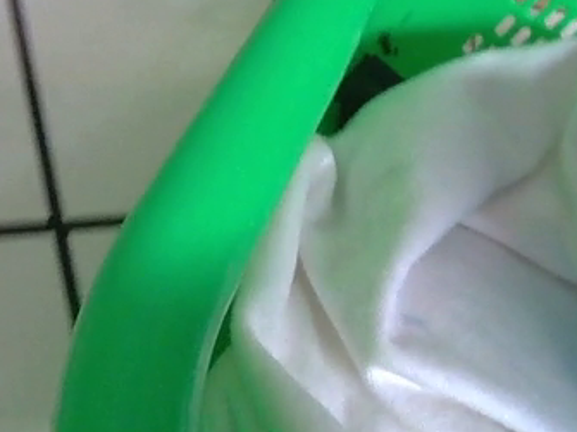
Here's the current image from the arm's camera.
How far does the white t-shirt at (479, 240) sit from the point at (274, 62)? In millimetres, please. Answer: Approximately 103 mm.
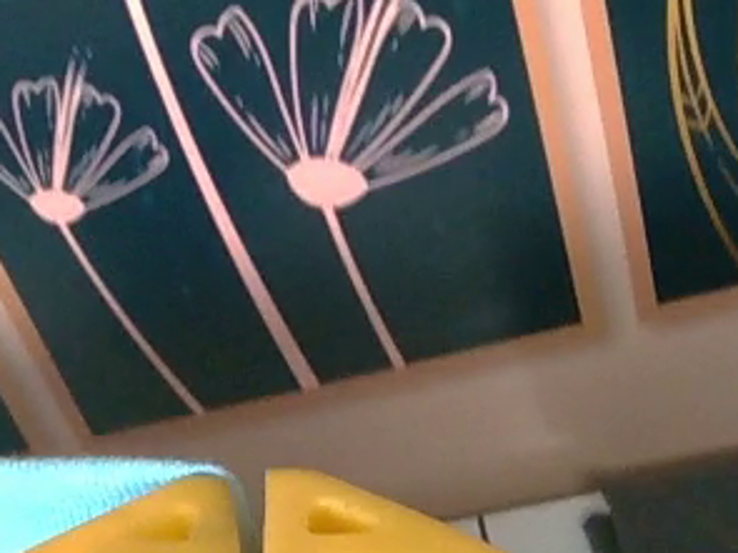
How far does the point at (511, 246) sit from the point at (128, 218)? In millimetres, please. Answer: Approximately 213 mm.
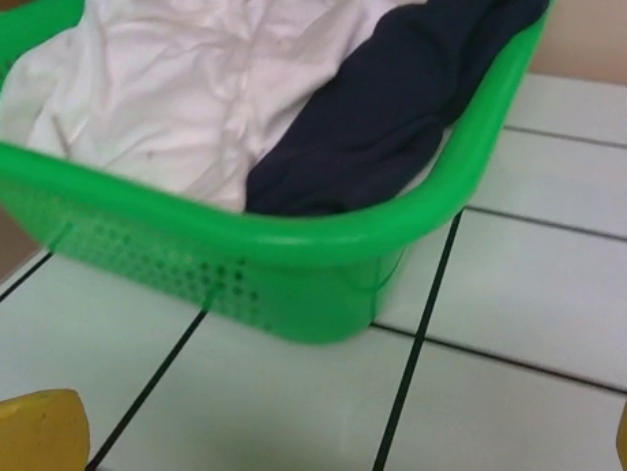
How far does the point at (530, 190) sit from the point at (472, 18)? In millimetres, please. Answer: Approximately 124 mm.
